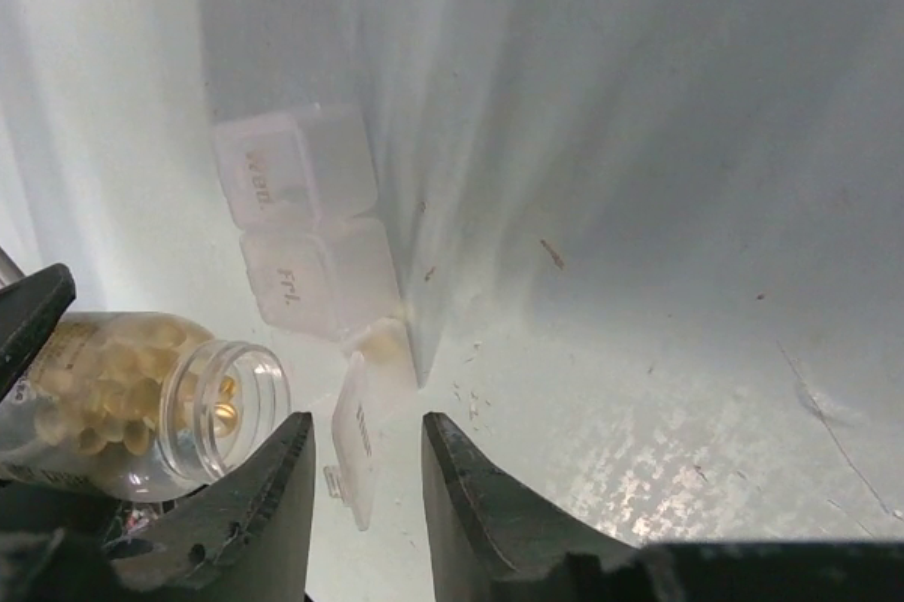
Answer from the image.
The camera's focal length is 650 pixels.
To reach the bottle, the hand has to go left.
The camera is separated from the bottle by 156 millimetres.
